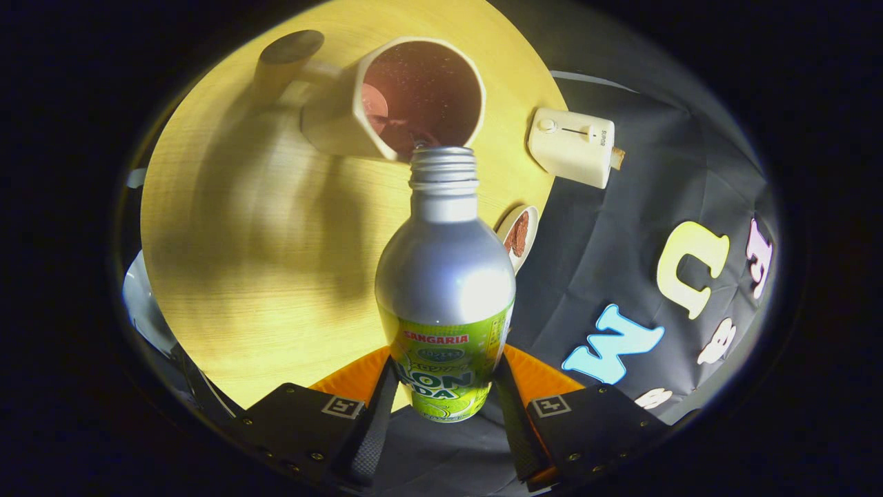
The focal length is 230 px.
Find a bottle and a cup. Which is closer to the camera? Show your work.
Bottle: pixel (445, 290), depth ≈ 7.8 cm
Cup: pixel (407, 100), depth ≈ 14.6 cm
Compare the depths: 7.8 < 14.6
Closer: bottle
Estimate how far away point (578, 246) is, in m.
0.633
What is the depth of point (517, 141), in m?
0.353
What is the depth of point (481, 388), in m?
0.113
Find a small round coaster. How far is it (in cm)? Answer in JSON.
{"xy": [519, 236], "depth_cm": 48.1}
